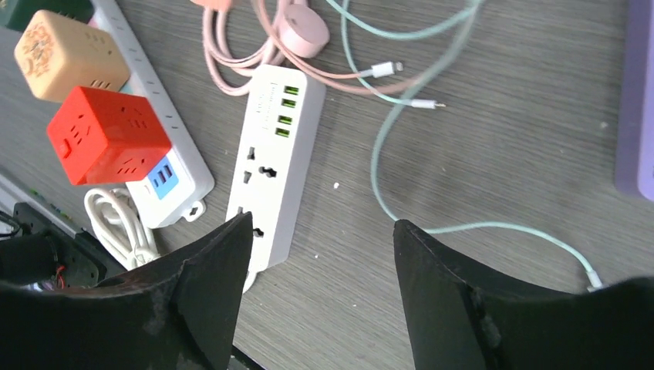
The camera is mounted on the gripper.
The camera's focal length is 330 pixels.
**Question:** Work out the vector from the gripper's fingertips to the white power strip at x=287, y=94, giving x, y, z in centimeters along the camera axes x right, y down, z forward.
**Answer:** -2.7, -8.4, 9.4

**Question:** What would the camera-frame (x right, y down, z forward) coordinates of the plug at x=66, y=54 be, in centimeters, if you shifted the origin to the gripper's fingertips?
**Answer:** -20.6, -12.2, 11.4

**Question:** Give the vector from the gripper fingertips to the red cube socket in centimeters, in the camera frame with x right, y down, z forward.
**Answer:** -16.1, -5.1, 9.8

